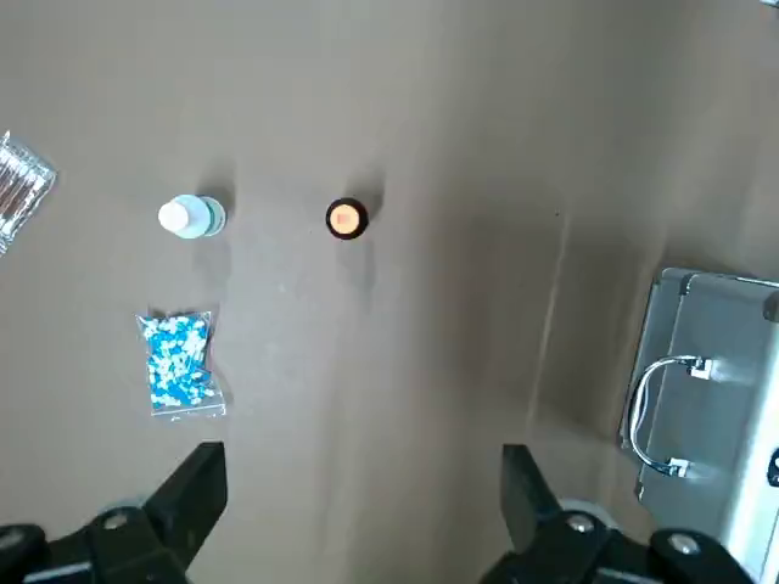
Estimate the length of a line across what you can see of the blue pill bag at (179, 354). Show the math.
True size: about 12.9 cm
Edges: (173, 316), (189, 414)
Apparent size = sqrt((189 - 173)^2 + (414 - 316)^2) = 99 px
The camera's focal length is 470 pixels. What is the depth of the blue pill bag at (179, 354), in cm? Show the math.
Distance from the camera = focal length * true size / apparent size = 470 * 12.9 / 99 = 61.2 cm
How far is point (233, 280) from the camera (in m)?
0.573
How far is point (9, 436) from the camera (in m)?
0.595
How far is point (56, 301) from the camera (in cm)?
56.9
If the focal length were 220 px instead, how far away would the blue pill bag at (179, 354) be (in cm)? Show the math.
Distance from the camera = focal length * true size / apparent size = 220 * 12.9 / 99 = 28.7 cm
